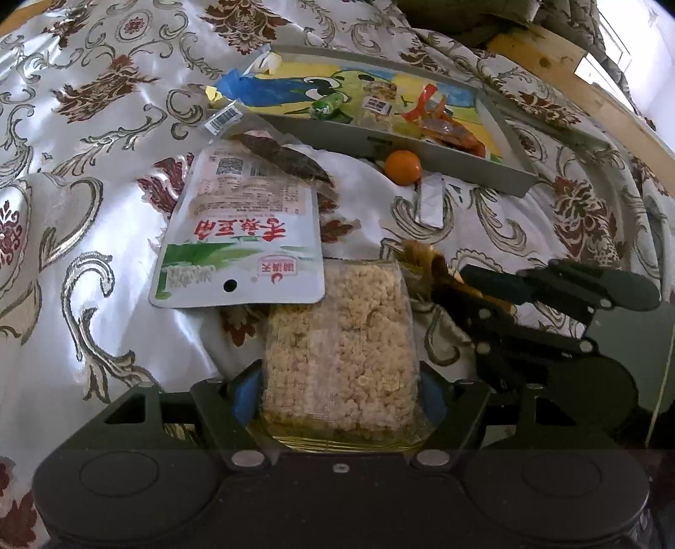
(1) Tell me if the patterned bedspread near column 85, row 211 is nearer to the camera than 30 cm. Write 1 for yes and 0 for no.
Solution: 1
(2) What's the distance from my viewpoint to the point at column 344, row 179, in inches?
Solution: 9.7 in
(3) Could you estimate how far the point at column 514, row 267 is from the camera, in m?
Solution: 0.239 m
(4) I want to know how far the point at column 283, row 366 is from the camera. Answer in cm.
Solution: 13.5 cm
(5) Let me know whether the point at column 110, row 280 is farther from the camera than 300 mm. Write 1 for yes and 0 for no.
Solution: 0
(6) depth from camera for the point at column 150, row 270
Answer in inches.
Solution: 6.2 in
